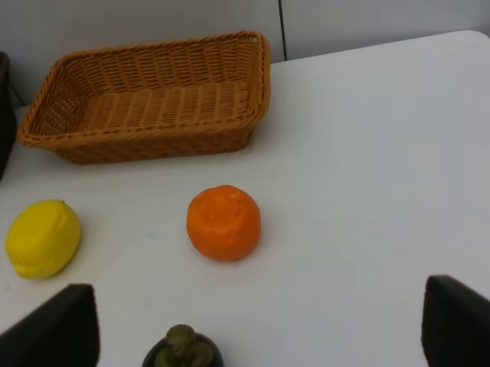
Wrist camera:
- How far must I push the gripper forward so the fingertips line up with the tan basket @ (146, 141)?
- Around 38.1 cm to go.
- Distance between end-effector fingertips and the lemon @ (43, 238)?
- The lemon @ (43, 238) is 37.3 cm away.
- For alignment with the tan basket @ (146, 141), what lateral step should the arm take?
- Should be 10.8 cm to the left.
